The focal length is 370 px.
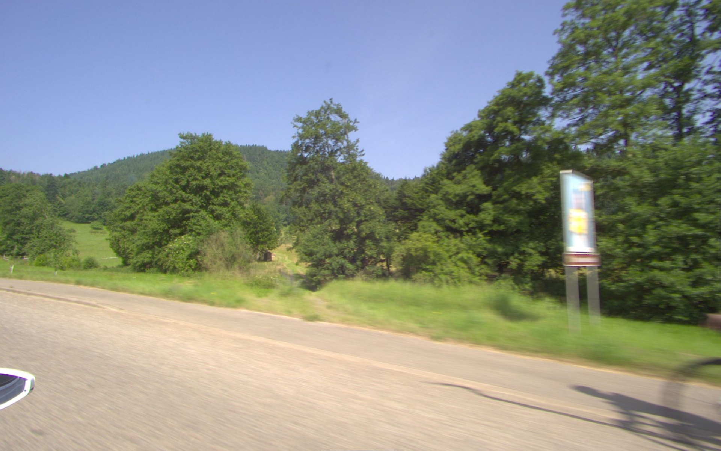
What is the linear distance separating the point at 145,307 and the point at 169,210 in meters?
46.4

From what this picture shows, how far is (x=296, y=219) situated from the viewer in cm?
3705

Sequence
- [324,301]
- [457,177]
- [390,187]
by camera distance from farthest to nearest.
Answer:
1. [390,187]
2. [457,177]
3. [324,301]

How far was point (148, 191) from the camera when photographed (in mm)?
54359

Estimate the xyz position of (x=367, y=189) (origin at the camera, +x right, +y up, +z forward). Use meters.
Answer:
(0.57, 3.73, 33.44)

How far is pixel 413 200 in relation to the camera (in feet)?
102

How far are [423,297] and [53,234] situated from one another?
85.6 meters

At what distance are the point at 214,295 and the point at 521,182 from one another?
919 inches

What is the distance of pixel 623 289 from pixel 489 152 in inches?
554

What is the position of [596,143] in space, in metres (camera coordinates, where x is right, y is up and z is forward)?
(14.56, 5.30, 22.74)

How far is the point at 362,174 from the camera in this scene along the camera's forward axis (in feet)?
110

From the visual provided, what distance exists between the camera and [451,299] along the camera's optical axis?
7.97 meters

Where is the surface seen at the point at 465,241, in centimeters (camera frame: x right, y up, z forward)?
(790, -65, 2795)

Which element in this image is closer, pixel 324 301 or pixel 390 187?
pixel 324 301

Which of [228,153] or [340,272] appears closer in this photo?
[340,272]

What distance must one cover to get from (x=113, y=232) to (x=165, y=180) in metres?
17.4

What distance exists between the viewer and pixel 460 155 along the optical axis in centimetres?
3305

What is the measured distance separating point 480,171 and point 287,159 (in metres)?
18.0

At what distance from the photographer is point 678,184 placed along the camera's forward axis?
19.7 m

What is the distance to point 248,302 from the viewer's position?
8.07 meters

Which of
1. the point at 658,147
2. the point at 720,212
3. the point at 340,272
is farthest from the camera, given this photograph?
the point at 340,272

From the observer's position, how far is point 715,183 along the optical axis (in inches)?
695
